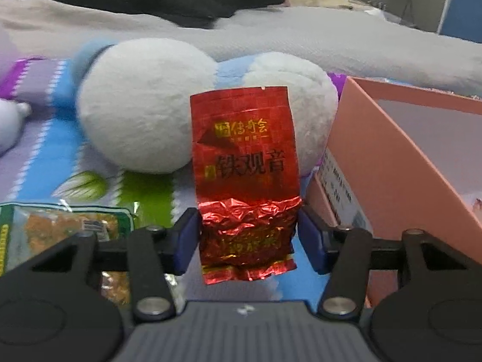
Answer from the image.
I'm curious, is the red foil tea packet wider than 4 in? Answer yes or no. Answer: no
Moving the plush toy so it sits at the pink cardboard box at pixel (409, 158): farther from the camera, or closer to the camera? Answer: closer
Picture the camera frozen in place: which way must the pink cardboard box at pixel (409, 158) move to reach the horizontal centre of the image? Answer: left
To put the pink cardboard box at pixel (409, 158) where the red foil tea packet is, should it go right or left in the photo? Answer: left
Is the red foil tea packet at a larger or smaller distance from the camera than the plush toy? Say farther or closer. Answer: closer
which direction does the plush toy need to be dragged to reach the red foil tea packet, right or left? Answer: right
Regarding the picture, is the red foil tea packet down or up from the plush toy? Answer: down
